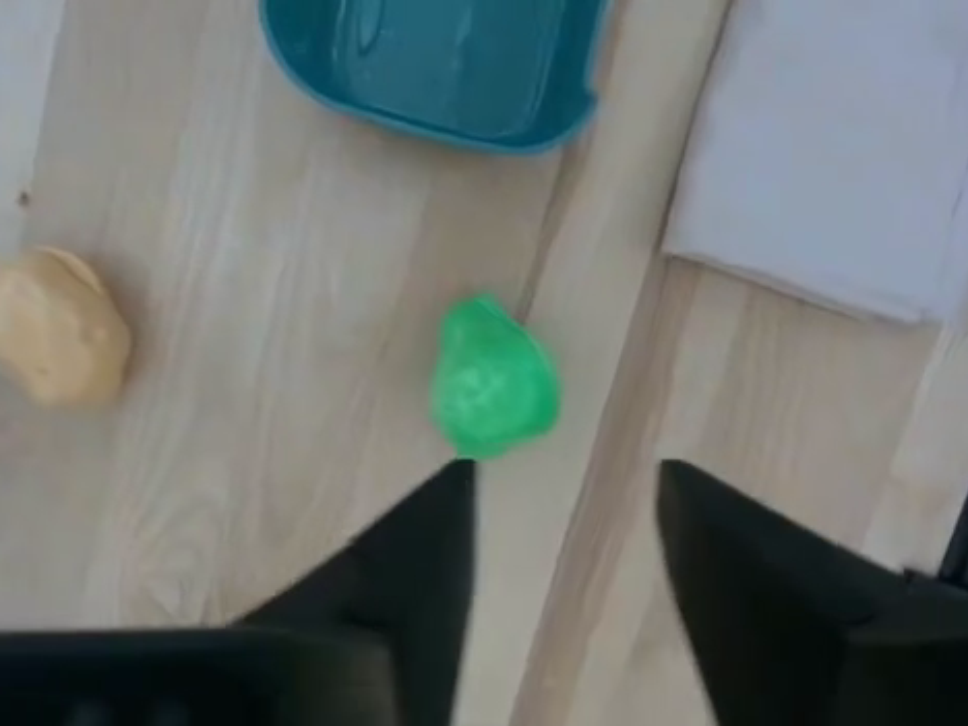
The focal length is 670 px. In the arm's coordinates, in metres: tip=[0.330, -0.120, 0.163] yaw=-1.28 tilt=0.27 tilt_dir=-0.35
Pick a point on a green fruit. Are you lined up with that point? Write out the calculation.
Green fruit: pixel (497, 377)
Spot straight below the gripper: (482, 388)
Gap right in the picture ≈ 0.005 m
Gap up in the picture ≈ 0.004 m
Picture right, in the arm's axes = (cos(yaw), sin(yaw)) = (cos(-1.28), sin(-1.28)) = (0.287, -0.958)
Picture up, in the arm's axes = (-sin(yaw), cos(yaw)) = (0.958, 0.287)
Move = gap right × picture right + gap up × picture up = 0.005 × (0.287, -0.958) + 0.004 × (0.958, 0.287) = (0.005, -0.004) m
New position = tip + move = (0.330, -0.120) + (0.005, -0.004) = (0.335, -0.124) m
Length of the move = √(0.005² + (-0.004)²) = 0.006 m
Lined up (within 0.02 m)? 0.006 < 0.02, so yes
